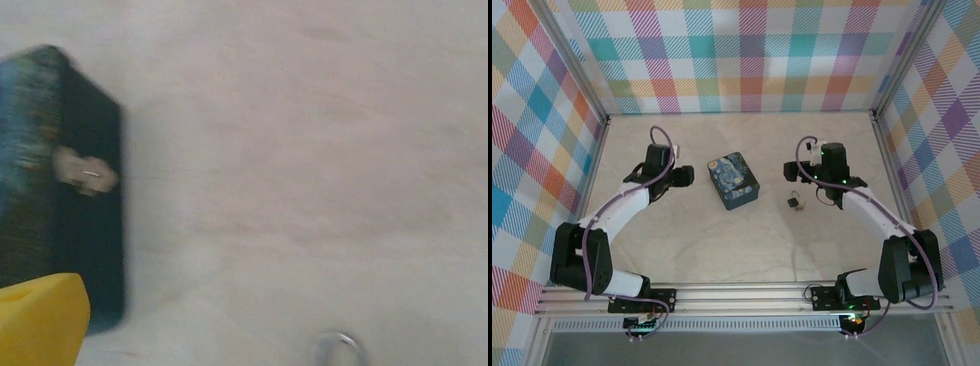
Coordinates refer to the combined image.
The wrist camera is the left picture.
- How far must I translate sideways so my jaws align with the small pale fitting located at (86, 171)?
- Just about 12 centimeters to the left.
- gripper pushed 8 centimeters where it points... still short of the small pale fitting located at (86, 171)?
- yes
